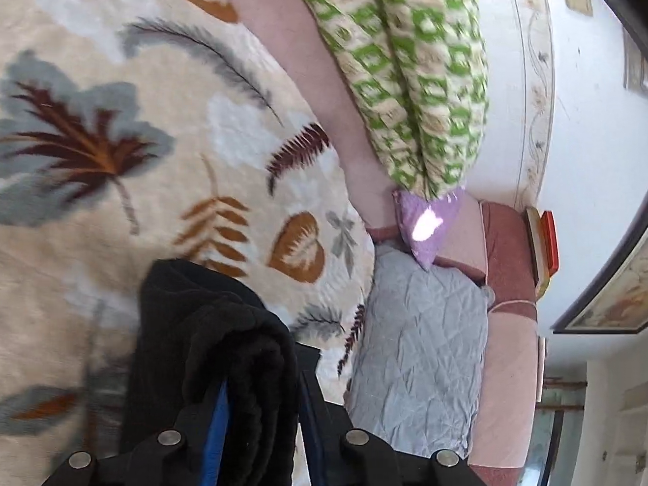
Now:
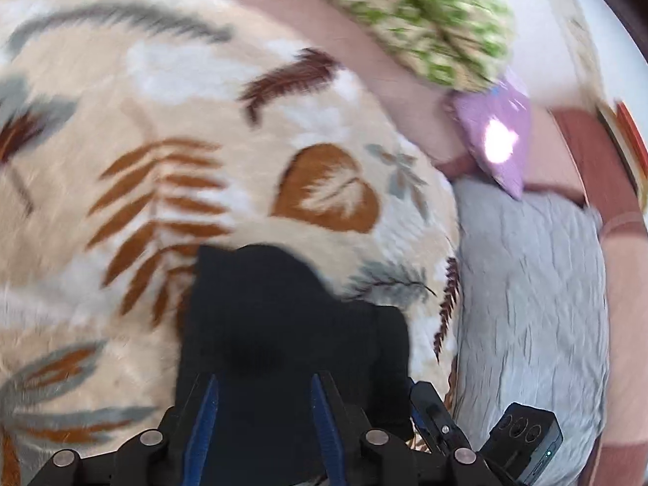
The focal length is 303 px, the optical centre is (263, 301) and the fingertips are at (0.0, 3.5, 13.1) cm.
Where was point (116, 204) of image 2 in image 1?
[189, 243]
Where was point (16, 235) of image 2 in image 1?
[124, 251]
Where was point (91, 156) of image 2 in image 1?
[179, 197]
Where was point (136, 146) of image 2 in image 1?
[206, 197]
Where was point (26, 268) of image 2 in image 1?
[130, 282]
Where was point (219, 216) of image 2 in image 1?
[240, 262]
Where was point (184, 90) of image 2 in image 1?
[238, 154]
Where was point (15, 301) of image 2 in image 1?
[119, 307]
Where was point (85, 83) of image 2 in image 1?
[180, 124]
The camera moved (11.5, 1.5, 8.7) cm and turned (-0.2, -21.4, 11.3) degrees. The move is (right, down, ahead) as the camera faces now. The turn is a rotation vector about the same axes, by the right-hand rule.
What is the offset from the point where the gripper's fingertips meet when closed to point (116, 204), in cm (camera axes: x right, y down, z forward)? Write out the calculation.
In image 1: (189, 243)
Lens distortion: too large to triangulate
Estimated depth ~ 16.7 cm
Right of the camera ~ -9.2 cm
Down from the camera ~ -6.0 cm
Offset = (right, down, depth) - fingertips = (-9.2, -6.0, 16.7) - (0.0, 3.5, 13.1) = (-9.2, -9.5, 3.6) cm
Between the fingers? no
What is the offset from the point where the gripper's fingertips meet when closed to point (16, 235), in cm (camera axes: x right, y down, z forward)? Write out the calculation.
In image 1: (124, 251)
Lens distortion: too large to triangulate
Estimated depth ~ 12.8 cm
Right of the camera ~ -14.1 cm
Down from the camera ~ -3.8 cm
Offset = (right, down, depth) - fingertips = (-14.1, -3.8, 12.8) - (0.0, 3.5, 13.1) = (-14.1, -7.3, -0.3) cm
Between the fingers? no
